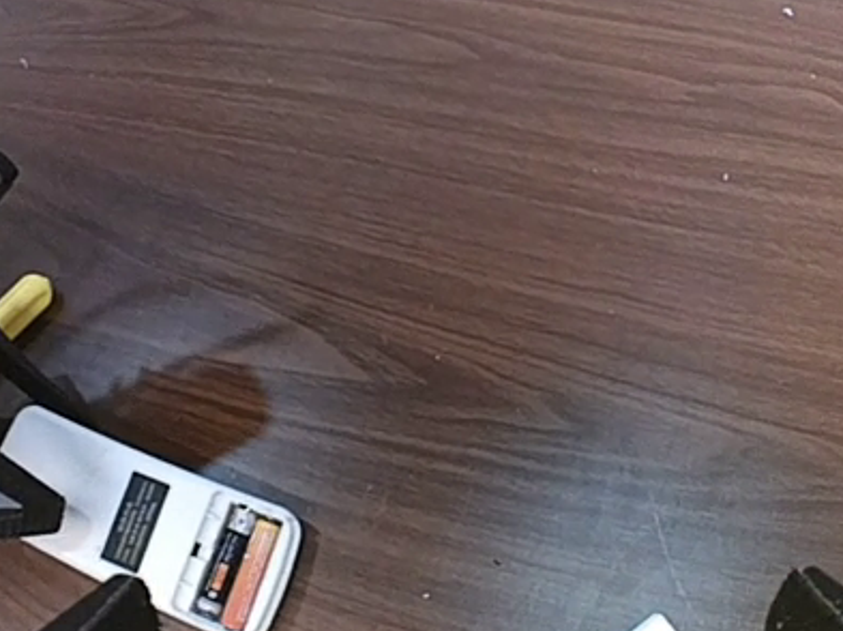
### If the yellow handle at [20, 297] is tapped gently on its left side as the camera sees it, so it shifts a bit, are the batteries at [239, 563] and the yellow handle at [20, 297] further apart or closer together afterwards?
closer together

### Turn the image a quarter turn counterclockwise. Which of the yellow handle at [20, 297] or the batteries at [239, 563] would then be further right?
the batteries

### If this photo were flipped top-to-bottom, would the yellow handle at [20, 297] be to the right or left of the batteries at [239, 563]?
left

